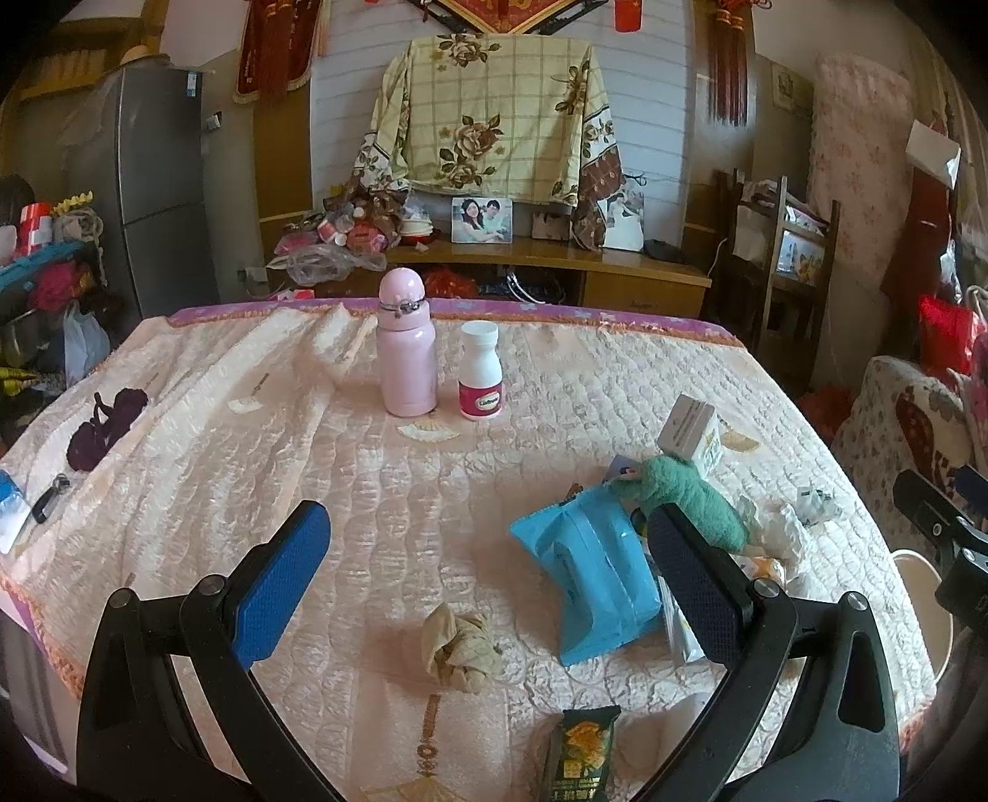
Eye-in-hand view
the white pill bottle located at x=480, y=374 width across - 4.7 cm.
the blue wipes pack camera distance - 22.6 cm.
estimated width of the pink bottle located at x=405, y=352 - 6.4 cm.
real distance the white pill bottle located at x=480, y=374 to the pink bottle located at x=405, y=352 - 8.2 cm.
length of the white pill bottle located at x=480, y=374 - 10.6 cm.
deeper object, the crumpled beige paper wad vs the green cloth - The green cloth.
